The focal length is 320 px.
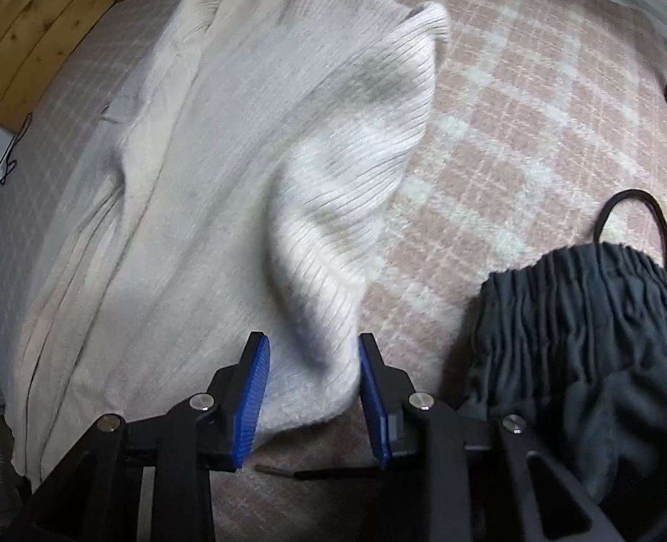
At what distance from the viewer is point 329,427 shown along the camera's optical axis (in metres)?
0.129

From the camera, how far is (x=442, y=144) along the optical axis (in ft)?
0.475

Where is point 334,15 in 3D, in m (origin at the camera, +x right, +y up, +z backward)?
(0.004, 0.169, -0.163)

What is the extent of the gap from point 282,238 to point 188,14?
0.718 ft

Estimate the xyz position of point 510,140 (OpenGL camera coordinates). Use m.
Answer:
(0.091, 0.065, -0.135)

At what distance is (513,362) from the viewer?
0.099 metres

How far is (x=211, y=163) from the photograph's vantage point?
0.539 feet

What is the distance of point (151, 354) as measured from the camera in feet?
0.496

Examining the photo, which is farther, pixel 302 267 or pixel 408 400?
pixel 302 267

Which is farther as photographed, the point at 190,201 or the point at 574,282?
the point at 190,201

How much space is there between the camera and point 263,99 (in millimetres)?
163

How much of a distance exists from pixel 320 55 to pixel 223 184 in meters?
0.097

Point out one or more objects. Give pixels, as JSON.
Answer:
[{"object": "dark grey garment", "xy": [595, 354]}]

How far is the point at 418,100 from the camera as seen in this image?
0.128 meters

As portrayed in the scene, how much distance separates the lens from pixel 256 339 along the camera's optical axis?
4.25 inches

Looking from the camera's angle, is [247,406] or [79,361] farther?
[79,361]

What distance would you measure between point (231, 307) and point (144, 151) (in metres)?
0.119

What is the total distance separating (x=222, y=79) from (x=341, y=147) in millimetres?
116
